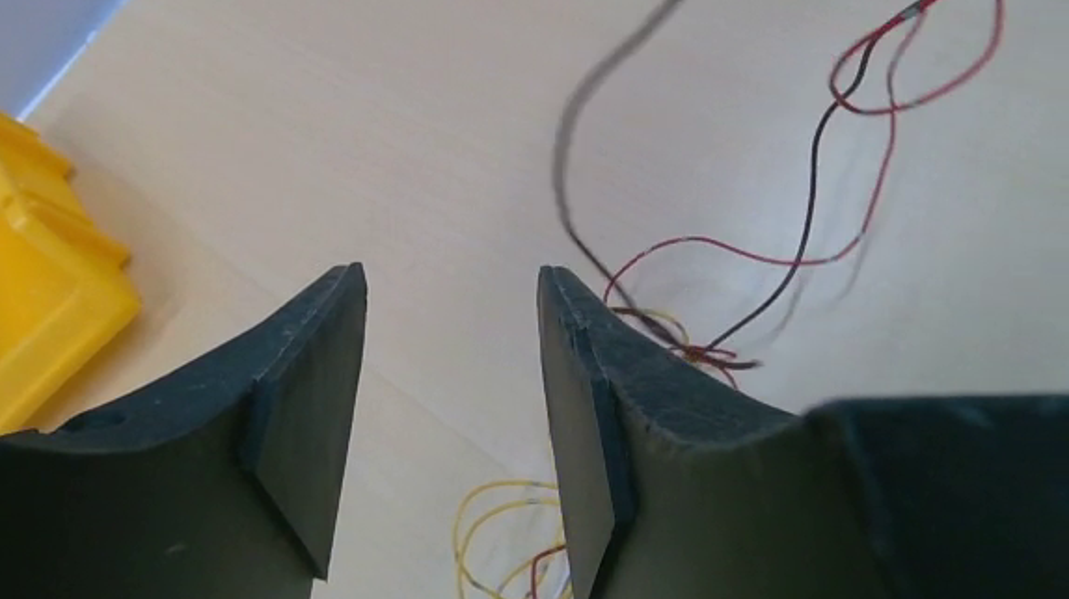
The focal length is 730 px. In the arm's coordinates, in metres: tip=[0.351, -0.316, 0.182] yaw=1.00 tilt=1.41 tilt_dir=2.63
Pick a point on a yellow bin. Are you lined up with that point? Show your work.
Yellow bin: at (2, 289)
Spot straight below the gripper: (604, 432)
Error right in the image ≈ -0.342 m
Error up in the image ≈ 0.103 m
Image right, in the arm's axes = (cos(yaw), sin(yaw)) = (cos(1.00), sin(1.00)) = (0.540, 0.841)
Image up, in the arm's axes = (-sin(yaw), cos(yaw)) = (-0.841, 0.540)
Move = error right × image right + error up × image up = -0.342 × (0.540, 0.841) + 0.103 × (-0.841, 0.540) = (-0.271, -0.232) m
Target = tip + move = (0.351, -0.316) + (-0.271, -0.232) = (0.080, -0.548) m
Distance to move = √((-0.271)² + (-0.232)²) = 0.357 m
Lined up (within 0.02 m)? 0.357 ≥ 0.02, so no
